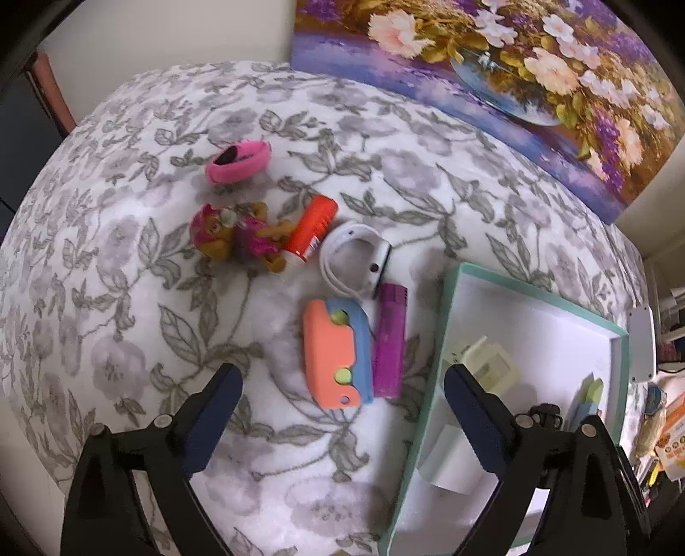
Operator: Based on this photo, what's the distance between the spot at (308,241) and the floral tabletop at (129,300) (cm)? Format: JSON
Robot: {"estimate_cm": 17}
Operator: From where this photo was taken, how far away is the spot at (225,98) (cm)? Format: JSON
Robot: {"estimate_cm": 26}
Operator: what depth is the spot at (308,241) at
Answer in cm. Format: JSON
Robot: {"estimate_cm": 18}
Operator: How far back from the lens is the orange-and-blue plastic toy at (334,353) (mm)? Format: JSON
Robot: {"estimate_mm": 158}
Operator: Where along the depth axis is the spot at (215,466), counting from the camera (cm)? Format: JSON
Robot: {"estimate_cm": 14}
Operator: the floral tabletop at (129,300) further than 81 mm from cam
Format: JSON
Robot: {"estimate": true}
